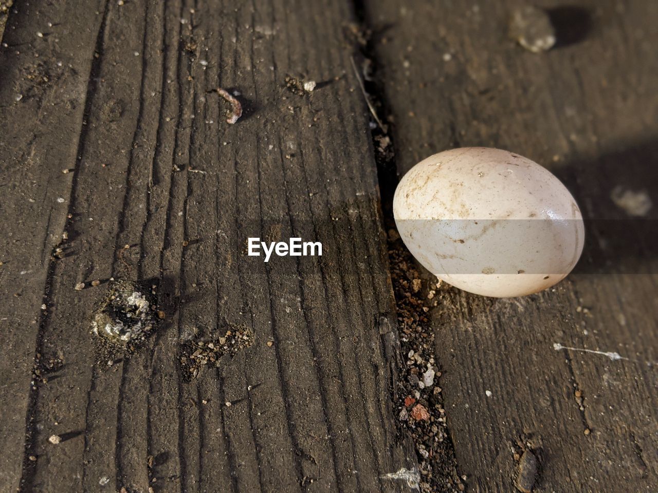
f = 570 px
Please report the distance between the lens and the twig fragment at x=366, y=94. 17.5 cm
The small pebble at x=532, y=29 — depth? 20.1 cm
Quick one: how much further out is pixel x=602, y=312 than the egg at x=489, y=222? 2.8 cm
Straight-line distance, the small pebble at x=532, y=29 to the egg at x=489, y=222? 9.8 cm
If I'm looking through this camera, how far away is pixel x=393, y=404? 14.2 cm
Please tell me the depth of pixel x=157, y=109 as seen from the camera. 15.3 cm
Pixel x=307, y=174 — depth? 15.6 cm
